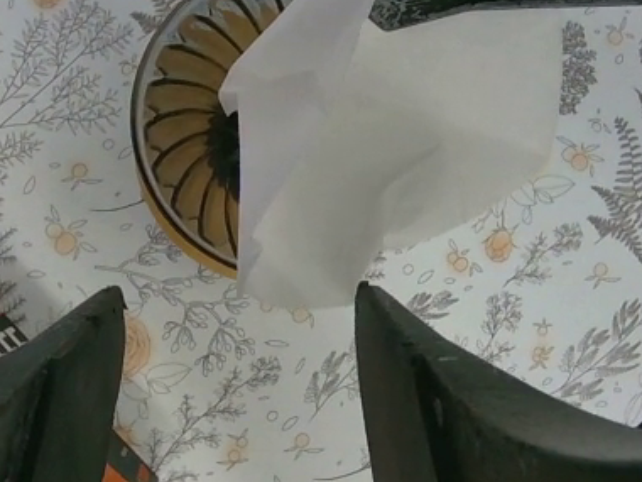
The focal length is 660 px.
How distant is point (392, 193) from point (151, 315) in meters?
0.239

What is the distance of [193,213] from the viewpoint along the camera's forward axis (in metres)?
0.229

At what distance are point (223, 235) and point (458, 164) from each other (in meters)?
0.095

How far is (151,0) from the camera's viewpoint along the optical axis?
0.374 metres

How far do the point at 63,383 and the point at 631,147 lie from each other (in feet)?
1.340

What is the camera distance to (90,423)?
0.375 feet

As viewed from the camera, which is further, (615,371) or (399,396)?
(615,371)

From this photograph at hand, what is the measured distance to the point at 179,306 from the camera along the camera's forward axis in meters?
0.377

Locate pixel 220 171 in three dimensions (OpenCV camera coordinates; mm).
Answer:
(-40, -28, 261)

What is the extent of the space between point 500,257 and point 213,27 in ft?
0.810

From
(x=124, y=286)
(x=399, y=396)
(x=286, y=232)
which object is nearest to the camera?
(x=399, y=396)

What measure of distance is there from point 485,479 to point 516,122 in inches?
5.16

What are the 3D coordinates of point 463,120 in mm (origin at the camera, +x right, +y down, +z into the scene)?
(38, -32, 181)

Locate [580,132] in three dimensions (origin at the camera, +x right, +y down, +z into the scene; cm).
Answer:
(15.7, -6.6, 42.0)

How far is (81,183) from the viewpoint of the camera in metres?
0.367

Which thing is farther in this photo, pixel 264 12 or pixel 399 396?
pixel 264 12

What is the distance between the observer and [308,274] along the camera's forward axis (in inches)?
6.61

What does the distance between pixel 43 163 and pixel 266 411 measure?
7.58 inches

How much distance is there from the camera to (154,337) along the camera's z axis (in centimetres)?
37.4

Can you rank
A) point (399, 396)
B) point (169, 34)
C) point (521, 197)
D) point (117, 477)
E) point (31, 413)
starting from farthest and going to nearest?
point (521, 197), point (117, 477), point (169, 34), point (399, 396), point (31, 413)

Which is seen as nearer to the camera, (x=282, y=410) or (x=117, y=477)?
(x=117, y=477)

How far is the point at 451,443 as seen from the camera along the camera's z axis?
8.5 centimetres

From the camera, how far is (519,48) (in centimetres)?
18.2
